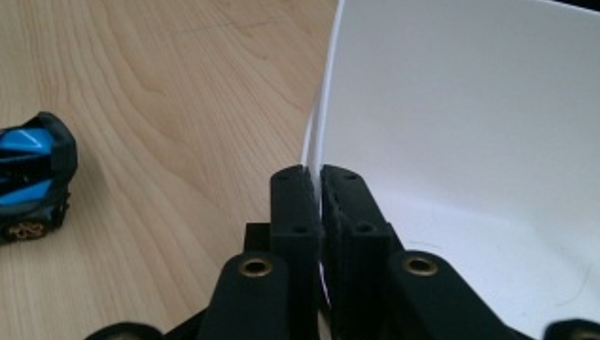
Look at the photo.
Going straight from point [176, 238] to the white bin near [494, 133] covers 20 cm.
Looking through the camera, the white bin near [494, 133] is about 25 cm away.
Point [180, 163] has a depth from the camera of 27 cm.
